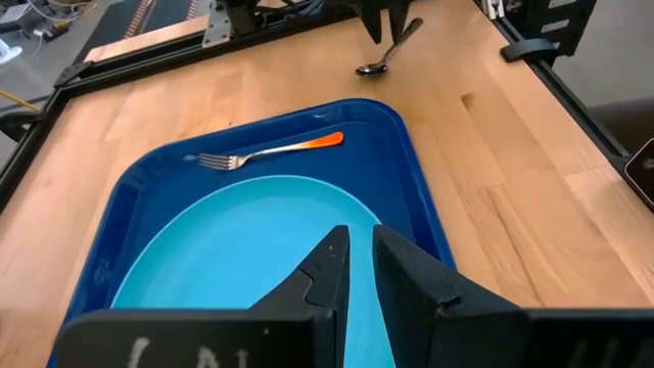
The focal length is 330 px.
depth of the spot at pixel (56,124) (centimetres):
55
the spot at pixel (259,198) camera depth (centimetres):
34
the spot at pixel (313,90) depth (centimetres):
45
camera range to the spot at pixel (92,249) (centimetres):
34
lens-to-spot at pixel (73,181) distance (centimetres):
45
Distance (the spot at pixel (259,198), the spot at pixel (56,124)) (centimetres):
46
